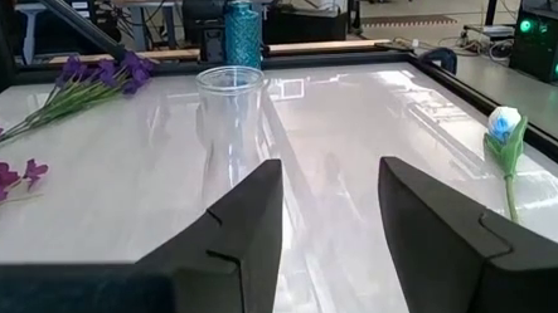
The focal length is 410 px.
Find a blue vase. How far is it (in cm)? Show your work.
Location: (242, 19)
Edge pixels: (226, 34), (260, 34)
Size in the image = 260 - 226 = 34 px
Physical size ≈ 5.7 cm
Depth = focal length × physical size / size in the image = 410 × 5.7 / 34 = 68.7 cm
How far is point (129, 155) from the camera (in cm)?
46.5
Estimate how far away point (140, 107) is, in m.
0.597
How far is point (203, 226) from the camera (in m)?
0.068
